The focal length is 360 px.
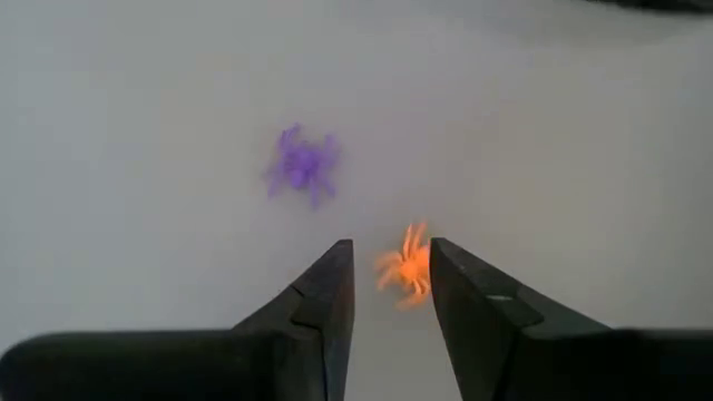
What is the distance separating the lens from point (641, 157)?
0.156 meters

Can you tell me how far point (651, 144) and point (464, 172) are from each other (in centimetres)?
8.4

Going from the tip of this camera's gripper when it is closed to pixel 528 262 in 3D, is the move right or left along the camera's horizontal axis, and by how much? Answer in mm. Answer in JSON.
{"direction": "right", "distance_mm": 62}

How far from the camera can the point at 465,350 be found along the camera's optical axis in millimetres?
81

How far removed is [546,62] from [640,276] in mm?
100

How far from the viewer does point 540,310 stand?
0.065m

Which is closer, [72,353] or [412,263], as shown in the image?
[72,353]

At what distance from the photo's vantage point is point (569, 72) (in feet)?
0.517

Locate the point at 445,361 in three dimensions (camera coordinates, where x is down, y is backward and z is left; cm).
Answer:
(6.5, -14.7, -3.6)

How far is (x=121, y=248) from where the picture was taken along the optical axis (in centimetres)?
14.6

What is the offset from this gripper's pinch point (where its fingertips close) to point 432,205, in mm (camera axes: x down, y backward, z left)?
(-17, -42, -21)

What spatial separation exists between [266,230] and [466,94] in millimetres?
102

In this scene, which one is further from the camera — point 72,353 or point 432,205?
point 432,205

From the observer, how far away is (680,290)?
0.153m

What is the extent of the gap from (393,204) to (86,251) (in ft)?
0.412

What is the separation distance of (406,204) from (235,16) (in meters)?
0.108

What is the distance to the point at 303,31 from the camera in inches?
6.08

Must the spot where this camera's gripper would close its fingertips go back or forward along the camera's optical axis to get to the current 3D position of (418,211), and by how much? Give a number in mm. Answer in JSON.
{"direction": "forward", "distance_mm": 42}

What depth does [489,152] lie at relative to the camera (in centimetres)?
15.4

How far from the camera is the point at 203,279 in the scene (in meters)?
0.146

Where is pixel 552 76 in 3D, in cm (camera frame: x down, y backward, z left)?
(-5.5, -15.7, -8.5)

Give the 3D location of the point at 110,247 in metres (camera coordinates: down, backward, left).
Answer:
(0.018, -0.146, 0.099)

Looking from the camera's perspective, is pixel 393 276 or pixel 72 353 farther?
pixel 393 276

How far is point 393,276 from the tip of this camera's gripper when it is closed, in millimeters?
42

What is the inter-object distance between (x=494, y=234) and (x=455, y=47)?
0.082 m
